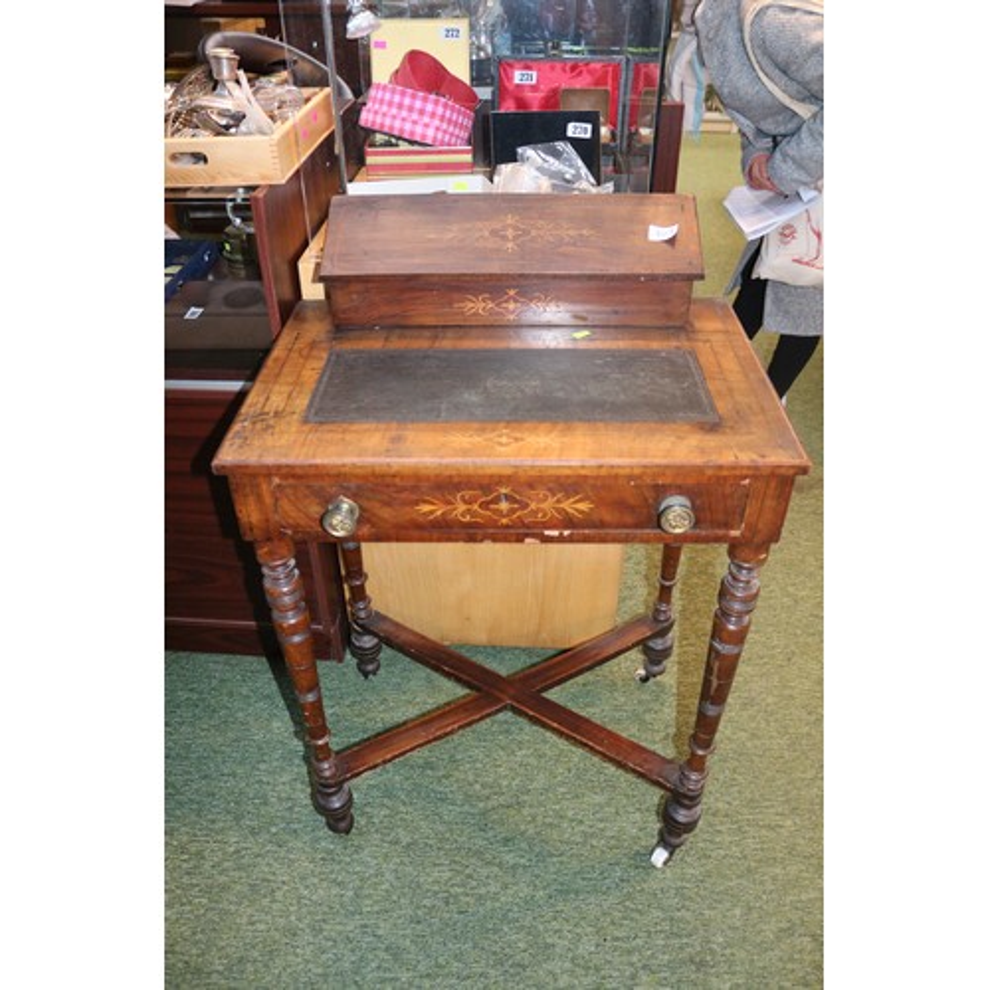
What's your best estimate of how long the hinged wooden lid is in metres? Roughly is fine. approx. 0.4 m
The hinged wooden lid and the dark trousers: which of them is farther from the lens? the dark trousers
